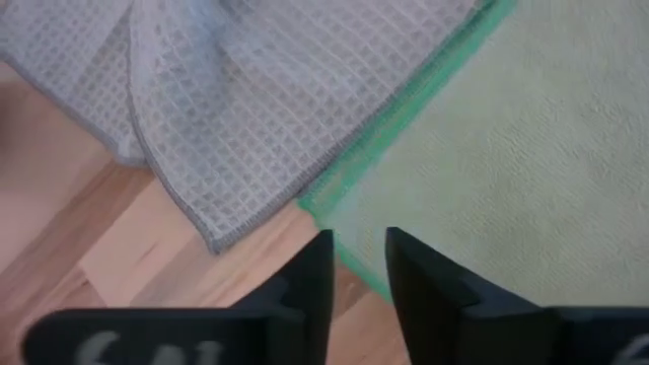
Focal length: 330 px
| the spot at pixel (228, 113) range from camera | 18.1 centimeters |
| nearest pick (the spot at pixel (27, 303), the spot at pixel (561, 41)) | The spot at pixel (561, 41) |
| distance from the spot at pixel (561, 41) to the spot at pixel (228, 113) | 16.7 centimeters |
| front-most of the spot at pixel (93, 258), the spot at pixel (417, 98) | The spot at pixel (417, 98) |
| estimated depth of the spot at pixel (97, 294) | 20.5 centimeters |
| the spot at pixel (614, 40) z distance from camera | 14.4 centimeters |
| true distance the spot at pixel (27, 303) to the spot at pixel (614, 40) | 36.5 centimeters |
